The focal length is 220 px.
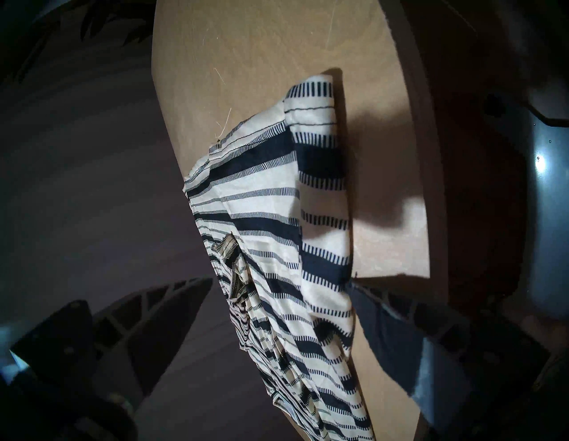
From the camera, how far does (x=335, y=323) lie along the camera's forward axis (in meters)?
0.127

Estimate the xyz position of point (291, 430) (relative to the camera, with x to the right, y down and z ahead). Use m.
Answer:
(0.093, 1.865, 1.596)

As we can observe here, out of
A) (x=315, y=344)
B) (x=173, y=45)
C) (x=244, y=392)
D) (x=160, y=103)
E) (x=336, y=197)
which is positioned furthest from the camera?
(x=244, y=392)

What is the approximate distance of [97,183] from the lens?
2.739ft

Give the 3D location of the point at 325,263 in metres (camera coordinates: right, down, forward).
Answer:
(0.023, 0.023, 0.111)

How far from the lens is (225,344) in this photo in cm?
122.7

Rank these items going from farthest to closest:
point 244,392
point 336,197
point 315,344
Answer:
point 244,392 → point 315,344 → point 336,197

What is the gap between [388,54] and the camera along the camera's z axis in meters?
0.061

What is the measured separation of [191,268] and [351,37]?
1.171 metres

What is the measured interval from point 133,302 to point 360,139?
4.13 inches

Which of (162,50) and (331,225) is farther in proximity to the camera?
(162,50)

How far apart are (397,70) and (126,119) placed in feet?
3.762

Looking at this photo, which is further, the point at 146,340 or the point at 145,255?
the point at 145,255

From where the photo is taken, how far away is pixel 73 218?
800 mm

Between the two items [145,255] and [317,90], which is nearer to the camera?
[317,90]

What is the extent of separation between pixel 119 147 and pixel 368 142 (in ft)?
3.664

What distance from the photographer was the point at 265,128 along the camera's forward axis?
5.07 inches

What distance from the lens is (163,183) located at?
973 millimetres

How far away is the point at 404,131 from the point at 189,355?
1.442 metres

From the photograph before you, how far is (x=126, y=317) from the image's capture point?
66 millimetres

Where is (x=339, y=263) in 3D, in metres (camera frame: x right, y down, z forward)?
(0.029, 0.022, 0.106)

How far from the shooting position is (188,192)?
1.546ft

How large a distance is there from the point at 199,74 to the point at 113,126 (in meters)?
0.944
